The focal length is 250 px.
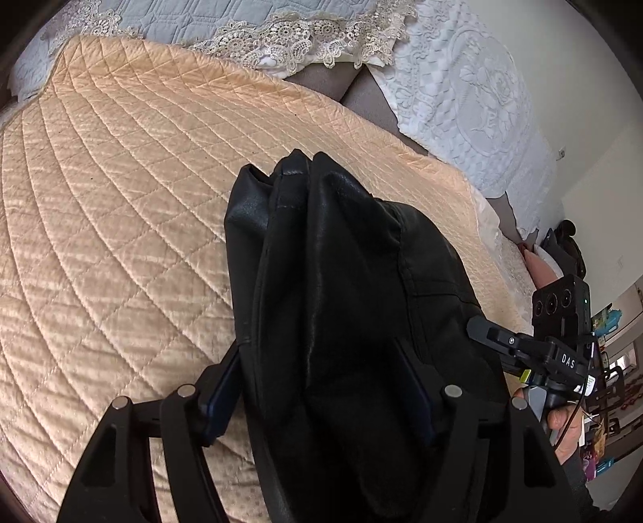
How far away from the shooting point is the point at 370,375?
0.344 ft

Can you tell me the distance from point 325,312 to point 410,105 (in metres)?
0.495

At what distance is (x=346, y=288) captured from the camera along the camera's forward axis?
0.362 feet

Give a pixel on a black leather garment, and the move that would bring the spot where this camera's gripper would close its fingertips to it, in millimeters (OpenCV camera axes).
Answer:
(342, 305), offset (11, -22, -23)

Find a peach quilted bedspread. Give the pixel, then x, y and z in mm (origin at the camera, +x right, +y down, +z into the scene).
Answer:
(120, 209), at (-123, -42, 113)

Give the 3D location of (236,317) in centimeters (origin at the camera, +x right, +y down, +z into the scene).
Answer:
(-3.9, 2.0, 11.4)

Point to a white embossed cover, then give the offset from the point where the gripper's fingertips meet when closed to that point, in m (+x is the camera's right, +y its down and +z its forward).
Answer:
(474, 100), offset (0.387, -0.467, 0.268)

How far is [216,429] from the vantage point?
2.55 inches

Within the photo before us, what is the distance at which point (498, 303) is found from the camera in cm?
34.8

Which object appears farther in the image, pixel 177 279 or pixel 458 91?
pixel 458 91

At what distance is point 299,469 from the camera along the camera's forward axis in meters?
0.075

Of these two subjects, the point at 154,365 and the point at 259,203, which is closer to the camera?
the point at 154,365

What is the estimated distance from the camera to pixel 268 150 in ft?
0.757

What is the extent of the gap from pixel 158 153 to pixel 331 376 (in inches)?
8.09

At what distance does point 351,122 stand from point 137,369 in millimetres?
452

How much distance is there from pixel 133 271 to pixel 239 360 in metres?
0.074

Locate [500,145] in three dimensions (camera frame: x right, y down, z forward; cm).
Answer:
(54.9, -39.3, 51.0)

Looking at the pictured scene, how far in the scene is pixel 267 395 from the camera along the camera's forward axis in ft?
0.285

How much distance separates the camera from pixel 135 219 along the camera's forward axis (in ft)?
0.383

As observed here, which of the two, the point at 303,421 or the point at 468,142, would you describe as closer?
the point at 303,421
